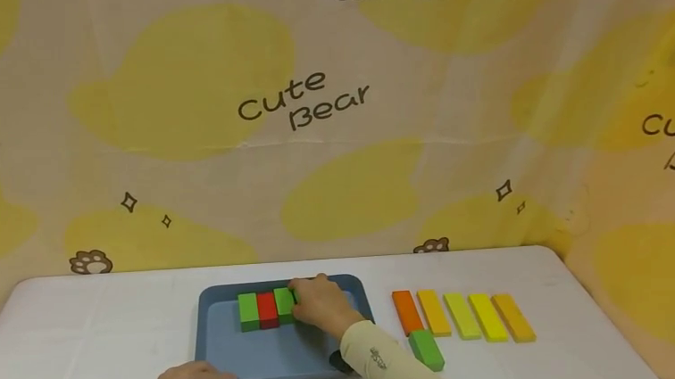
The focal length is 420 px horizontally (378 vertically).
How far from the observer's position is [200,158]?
0.623 meters

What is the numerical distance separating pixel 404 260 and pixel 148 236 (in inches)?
18.67

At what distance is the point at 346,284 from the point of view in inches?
26.40

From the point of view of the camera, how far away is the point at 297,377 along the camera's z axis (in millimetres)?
578

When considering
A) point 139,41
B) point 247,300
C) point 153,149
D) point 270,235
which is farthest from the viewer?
point 270,235

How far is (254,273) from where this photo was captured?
717 mm

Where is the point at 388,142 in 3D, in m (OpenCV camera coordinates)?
(0.077, -0.080, 0.673)

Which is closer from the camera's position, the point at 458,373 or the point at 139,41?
the point at 139,41

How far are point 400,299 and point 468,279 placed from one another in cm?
14.0

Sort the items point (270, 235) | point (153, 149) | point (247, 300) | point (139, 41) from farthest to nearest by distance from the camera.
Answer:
point (270, 235) → point (247, 300) → point (153, 149) → point (139, 41)

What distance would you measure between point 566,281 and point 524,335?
171 mm

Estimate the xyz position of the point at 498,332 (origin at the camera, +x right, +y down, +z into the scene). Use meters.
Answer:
(0.250, 0.250, 0.677)

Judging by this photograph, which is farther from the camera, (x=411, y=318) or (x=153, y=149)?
(x=411, y=318)

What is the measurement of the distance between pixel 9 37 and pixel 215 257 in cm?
46.4

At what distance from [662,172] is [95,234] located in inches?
33.48

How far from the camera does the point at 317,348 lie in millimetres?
623

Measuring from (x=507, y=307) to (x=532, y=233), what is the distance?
212 millimetres

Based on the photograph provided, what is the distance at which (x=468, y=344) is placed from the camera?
0.657m

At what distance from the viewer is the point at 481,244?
84.7 centimetres

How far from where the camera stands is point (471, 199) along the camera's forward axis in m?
0.778

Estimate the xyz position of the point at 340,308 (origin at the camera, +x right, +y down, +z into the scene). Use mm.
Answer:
(4, 174, 545)

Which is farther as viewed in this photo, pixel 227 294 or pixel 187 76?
pixel 227 294

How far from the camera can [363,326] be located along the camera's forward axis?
1.655ft
